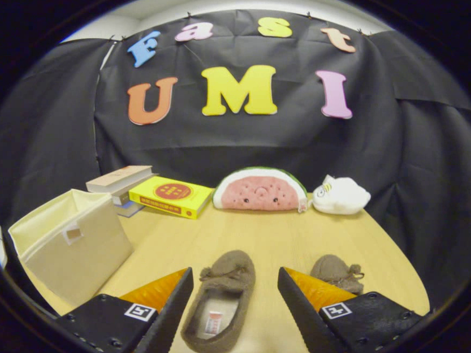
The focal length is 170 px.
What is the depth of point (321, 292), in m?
0.091
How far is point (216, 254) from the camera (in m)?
0.362
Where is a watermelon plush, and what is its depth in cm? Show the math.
Position in the image: (260, 187)
Edge pixels: (216, 186), (306, 190)
Apparent size = sqrt((306 - 216)^2 + (190 - 186)^2) = 90 px
True size: about 28.7 cm
Distance = focal length * true size / apparent size = 170 * 28.7 / 90 = 54.2 cm
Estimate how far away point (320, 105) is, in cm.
66.9
